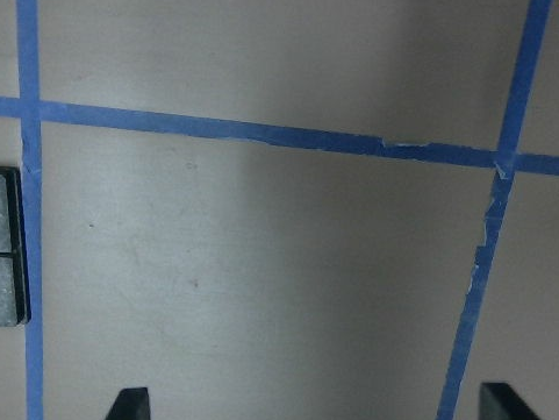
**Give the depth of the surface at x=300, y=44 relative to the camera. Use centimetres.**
~25.7 centimetres

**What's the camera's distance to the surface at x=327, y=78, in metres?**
~0.262 metres

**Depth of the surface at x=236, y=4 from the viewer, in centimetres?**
~25.1 centimetres

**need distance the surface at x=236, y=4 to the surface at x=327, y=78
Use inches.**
~2.2 inches

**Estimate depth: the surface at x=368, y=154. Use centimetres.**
~27.4 centimetres

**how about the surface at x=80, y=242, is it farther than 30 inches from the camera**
no

